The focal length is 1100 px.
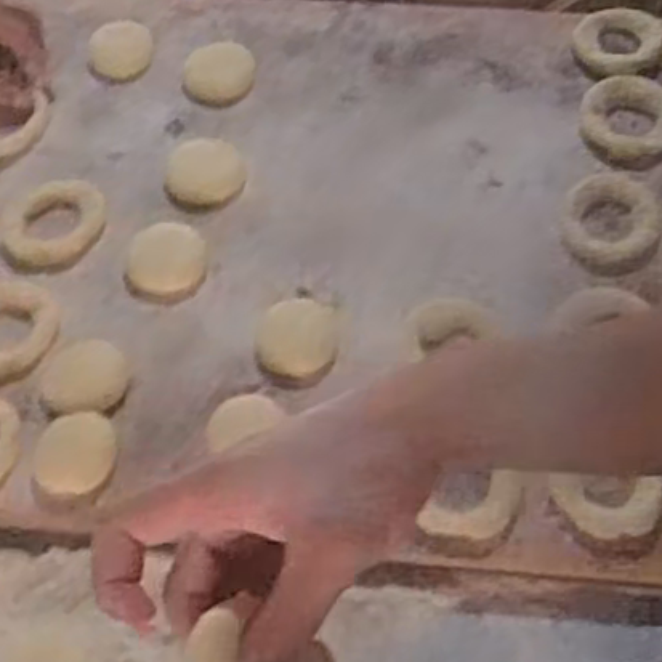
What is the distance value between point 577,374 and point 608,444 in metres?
0.038

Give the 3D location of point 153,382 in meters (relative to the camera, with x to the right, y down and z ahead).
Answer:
(-0.103, 0.030, 0.644)

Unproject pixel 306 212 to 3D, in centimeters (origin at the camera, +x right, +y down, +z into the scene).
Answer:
(-1.5, -7.7, 70.7)

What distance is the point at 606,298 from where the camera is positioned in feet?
2.107

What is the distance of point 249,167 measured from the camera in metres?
0.725

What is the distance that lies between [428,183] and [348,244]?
72mm

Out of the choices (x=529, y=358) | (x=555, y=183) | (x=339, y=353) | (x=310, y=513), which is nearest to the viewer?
(x=310, y=513)

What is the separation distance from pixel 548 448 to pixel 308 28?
1.483 feet

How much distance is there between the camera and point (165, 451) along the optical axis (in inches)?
24.60

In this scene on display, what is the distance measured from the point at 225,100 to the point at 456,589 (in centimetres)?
38.1

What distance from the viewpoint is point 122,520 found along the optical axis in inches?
15.48

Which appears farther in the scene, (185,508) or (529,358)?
(529,358)

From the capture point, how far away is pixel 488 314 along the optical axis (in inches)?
25.63

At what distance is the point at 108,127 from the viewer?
0.754 m

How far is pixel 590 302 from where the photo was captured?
643 mm

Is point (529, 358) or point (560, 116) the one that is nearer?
point (529, 358)

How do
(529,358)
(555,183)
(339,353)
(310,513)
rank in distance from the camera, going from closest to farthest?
1. (310,513)
2. (529,358)
3. (339,353)
4. (555,183)

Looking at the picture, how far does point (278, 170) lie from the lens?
0.727 m

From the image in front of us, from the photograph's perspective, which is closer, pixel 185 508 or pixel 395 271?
pixel 185 508

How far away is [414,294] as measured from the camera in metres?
0.667

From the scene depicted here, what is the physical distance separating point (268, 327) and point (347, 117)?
0.581 feet

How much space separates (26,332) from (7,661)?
192 millimetres

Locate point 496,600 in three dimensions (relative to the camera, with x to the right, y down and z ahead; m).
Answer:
(0.088, 0.143, 0.583)
